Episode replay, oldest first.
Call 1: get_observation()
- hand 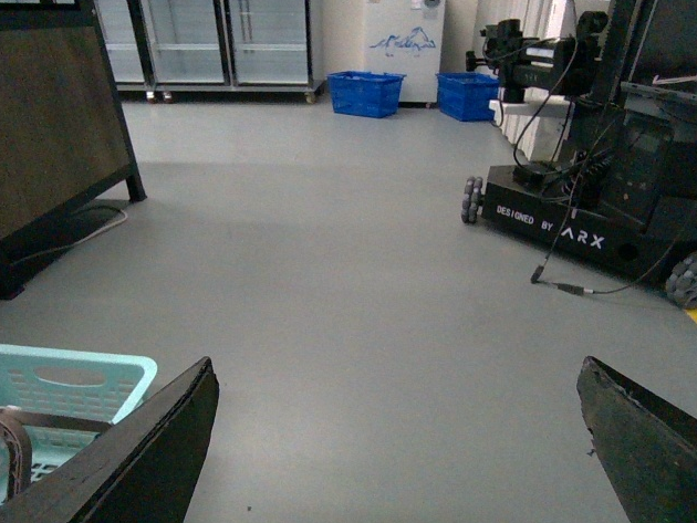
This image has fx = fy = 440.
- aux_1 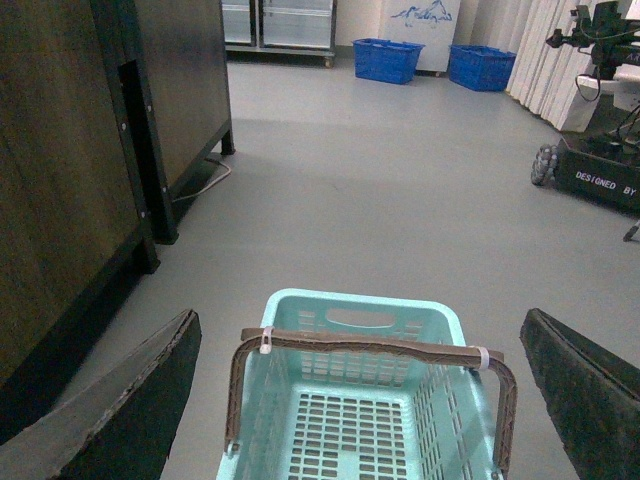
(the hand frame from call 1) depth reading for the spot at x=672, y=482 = 2.9 inches
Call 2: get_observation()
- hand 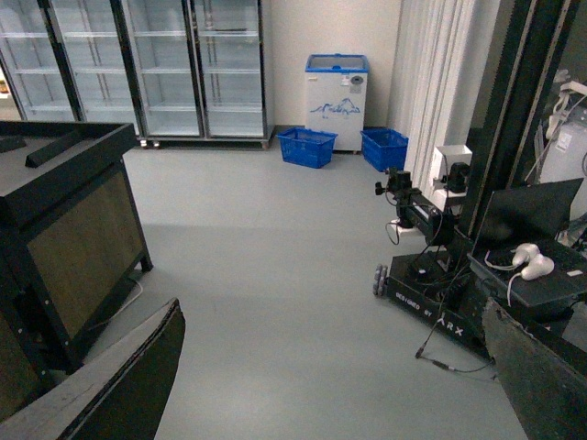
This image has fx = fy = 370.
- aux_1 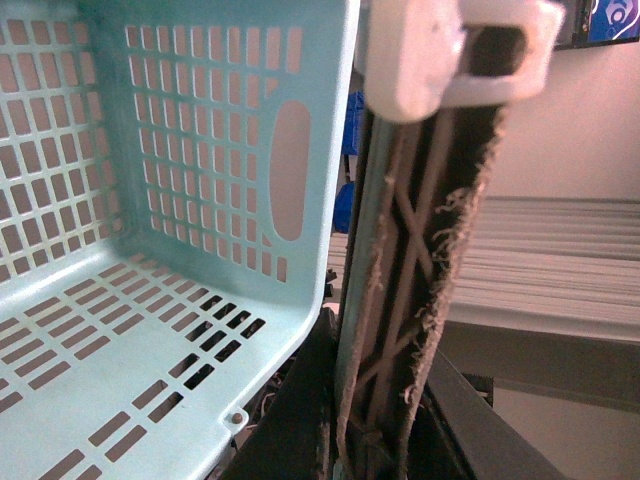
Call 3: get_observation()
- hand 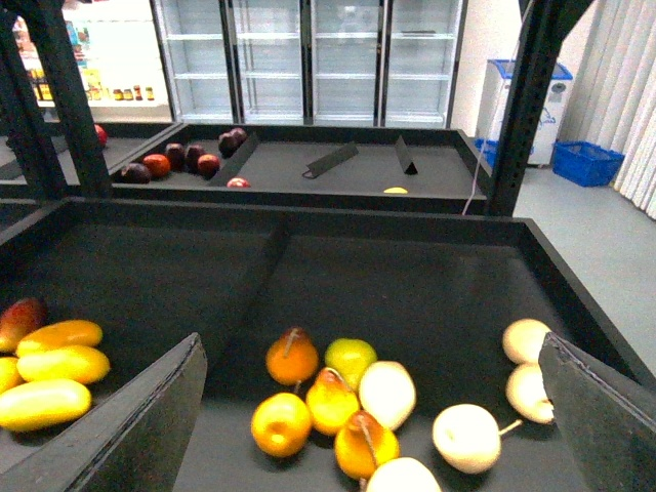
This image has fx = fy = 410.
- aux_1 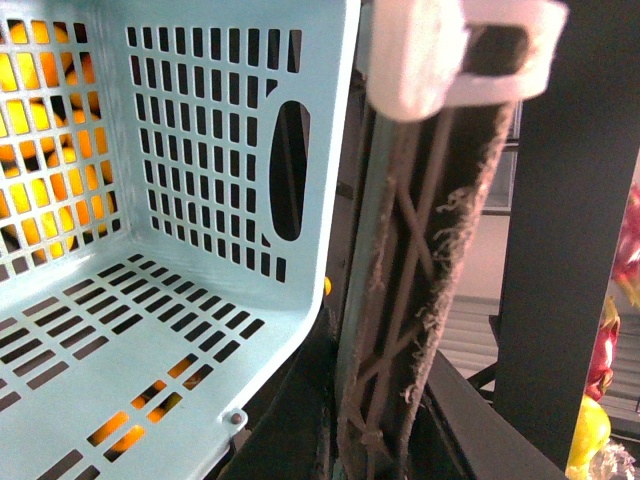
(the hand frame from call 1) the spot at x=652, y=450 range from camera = 3.0 inches
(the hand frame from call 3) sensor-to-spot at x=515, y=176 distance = 37.8 inches
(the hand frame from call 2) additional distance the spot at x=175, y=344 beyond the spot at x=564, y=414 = 0.8 inches
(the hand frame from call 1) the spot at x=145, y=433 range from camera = 2.9 inches
